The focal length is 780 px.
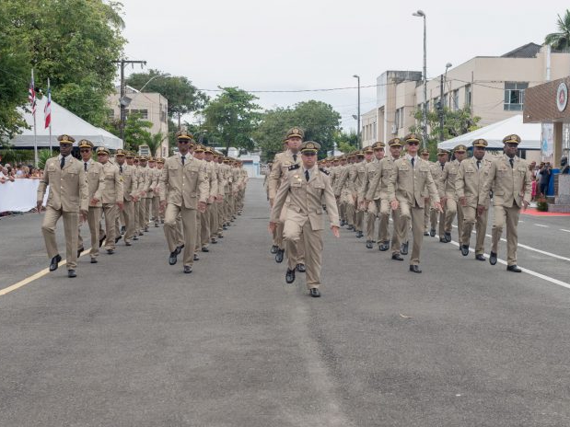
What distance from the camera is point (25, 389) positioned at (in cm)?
546

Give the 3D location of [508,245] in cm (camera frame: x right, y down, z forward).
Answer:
(346, 49, 1200)

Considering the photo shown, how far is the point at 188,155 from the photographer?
1278 cm

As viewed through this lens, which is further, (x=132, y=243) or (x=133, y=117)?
(x=133, y=117)

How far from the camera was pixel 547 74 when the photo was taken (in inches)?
2148

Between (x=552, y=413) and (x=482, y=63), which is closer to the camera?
(x=552, y=413)

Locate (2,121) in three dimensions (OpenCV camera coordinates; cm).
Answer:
(-1163, -381, 3215)

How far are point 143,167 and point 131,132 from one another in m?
40.6

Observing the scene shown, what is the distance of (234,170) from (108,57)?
101ft

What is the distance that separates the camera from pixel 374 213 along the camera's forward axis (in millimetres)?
15803

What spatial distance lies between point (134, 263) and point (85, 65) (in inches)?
1536

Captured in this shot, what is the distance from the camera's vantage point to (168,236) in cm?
1248

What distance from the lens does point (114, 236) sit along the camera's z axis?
48.5 feet

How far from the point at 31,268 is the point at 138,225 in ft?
21.1

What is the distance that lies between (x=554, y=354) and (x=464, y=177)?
838 cm

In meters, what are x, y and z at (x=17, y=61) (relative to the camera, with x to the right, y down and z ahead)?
(-11.01, -6.28, 32.21)

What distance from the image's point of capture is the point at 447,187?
17682 mm

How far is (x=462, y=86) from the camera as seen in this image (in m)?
57.9

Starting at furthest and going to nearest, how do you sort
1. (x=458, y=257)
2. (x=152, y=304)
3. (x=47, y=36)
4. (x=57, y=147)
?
(x=47, y=36) > (x=57, y=147) > (x=458, y=257) > (x=152, y=304)

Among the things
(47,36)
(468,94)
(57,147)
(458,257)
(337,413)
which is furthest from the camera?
(468,94)

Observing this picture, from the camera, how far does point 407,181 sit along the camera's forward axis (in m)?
12.9

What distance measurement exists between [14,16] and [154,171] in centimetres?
3029

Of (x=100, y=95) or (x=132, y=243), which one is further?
(x=100, y=95)
